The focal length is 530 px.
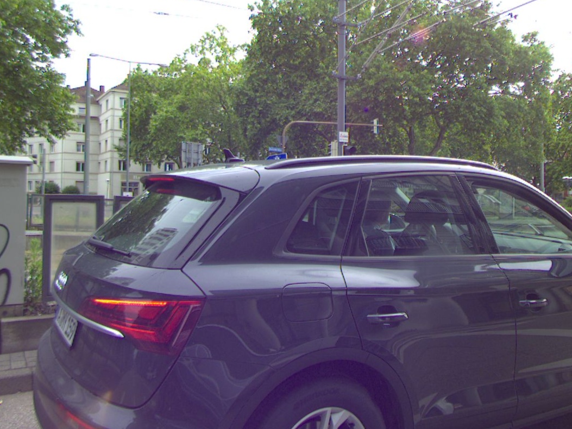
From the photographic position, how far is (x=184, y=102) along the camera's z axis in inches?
2414

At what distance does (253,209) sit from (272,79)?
4475 cm

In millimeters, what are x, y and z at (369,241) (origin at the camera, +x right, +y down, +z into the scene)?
(568, 176, 3622)

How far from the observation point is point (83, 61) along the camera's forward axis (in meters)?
31.0

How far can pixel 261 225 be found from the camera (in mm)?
2202

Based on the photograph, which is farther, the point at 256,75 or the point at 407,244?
the point at 256,75

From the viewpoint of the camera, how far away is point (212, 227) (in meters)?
2.12

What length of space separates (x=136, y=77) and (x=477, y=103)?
4359 cm

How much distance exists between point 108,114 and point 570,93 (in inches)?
2593

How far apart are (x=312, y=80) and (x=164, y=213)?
42.1 meters

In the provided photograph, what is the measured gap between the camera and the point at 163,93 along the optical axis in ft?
212

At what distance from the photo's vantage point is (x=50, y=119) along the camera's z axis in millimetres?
33253

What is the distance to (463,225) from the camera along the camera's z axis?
2.76 metres

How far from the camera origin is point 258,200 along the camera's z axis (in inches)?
86.7

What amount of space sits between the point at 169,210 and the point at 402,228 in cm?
138

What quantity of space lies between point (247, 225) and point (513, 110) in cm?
4368

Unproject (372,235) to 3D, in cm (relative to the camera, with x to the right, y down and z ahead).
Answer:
(59, 14, 367)

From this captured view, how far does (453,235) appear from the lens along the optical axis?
2.78 meters

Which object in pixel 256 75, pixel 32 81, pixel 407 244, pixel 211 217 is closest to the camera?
pixel 211 217

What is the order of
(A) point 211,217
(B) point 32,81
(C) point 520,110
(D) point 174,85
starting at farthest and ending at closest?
(D) point 174,85 > (C) point 520,110 > (B) point 32,81 > (A) point 211,217

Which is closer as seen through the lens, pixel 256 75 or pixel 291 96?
pixel 291 96

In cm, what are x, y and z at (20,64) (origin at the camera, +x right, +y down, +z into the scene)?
(-1520, -825, 3049)
